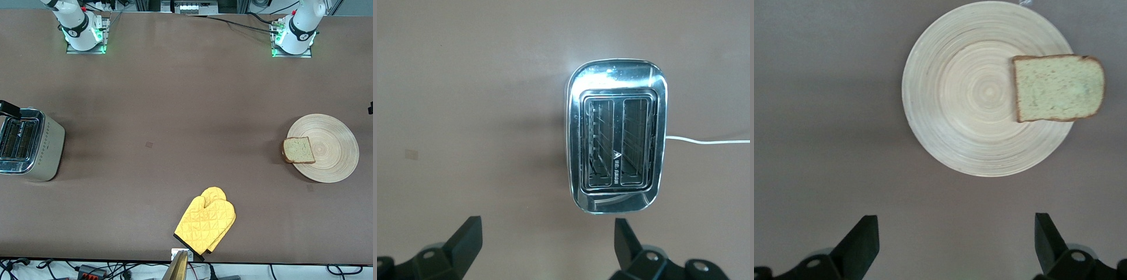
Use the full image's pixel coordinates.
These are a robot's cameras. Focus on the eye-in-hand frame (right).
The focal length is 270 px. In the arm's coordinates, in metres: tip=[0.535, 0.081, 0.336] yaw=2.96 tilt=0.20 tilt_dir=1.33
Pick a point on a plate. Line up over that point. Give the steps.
Plate: pixel (960, 89)
Going straight down, the gripper lands at: (970, 101)
Error right in the image ~ -0.018 m
Error up in the image ~ 0.022 m
Image right, in the arm's axes = (cos(yaw), sin(yaw)) = (cos(2.96), sin(2.96)) = (-0.984, 0.181)
Image up, in the arm's axes = (-sin(yaw), cos(yaw)) = (-0.181, -0.984)
Move = error right * image right + error up * image up = -0.018 * (-0.984, 0.181) + 0.022 * (-0.181, -0.984) = (0.014, -0.025) m
Goal = tip + move = (0.535, 0.081) + (0.014, -0.025) = (0.549, 0.056) m
Distance to move = sqrt(0.014**2 + (-0.025)**2) = 0.029 m
Lined up to begin with (within 0.02 m)? 0.029 >= 0.02, so no
